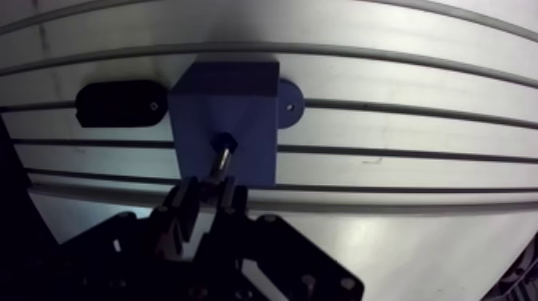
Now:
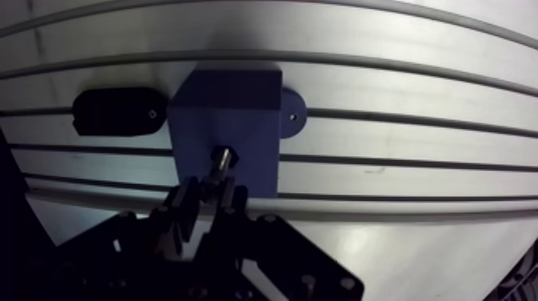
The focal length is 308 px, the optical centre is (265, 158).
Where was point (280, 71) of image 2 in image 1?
[277, 62]
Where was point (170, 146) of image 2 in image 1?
[171, 138]
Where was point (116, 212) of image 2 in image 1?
[118, 205]
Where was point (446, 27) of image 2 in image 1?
[439, 18]
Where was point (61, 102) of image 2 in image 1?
[64, 96]
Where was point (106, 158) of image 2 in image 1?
[108, 151]
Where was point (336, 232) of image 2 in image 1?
[335, 224]
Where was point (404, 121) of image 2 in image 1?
[400, 111]
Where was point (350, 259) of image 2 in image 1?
[349, 252]
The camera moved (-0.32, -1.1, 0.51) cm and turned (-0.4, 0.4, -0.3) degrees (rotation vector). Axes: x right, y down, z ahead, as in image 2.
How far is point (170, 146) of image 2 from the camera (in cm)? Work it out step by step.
Match in image 1: (171, 138)
Lens distortion: small
With the camera's turn undone = (171, 138) rotated by (0.4, -0.4, 0.3) degrees = (169, 135)
Parallax in y = 135 − 146 = -11 px
Pixels from centre = 135 − 158 = -23 px
Depth = (focal length × move down − pixels from centre × move ahead) ÷ parallax = (308 × (-1.1) − (-23) × 0.51) ÷ (-11) = (-338.8 − (-11.73)) ÷ (-11) = -327.07 ÷ (-11) = 29.7 cm
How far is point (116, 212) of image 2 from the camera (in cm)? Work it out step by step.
Match in image 1: (118, 205)
Lens distortion: too large to triangulate
Estimated depth ≈ 34.1 cm
